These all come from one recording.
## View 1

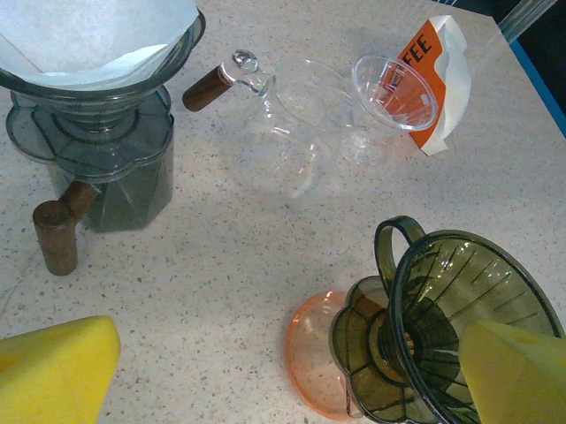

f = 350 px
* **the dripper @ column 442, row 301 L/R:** right
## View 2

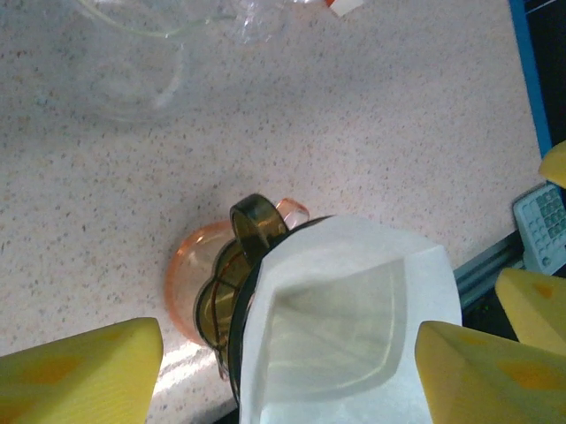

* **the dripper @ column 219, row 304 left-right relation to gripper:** left
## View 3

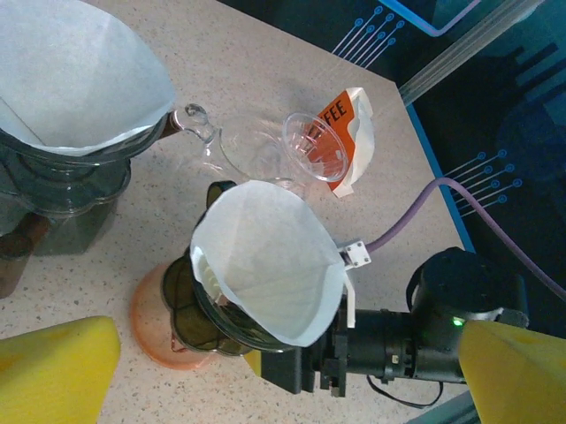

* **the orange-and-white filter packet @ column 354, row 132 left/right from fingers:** 9.4 cm right
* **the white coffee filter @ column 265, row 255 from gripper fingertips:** 12.9 cm
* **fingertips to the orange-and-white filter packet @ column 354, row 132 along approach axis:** 43.1 cm
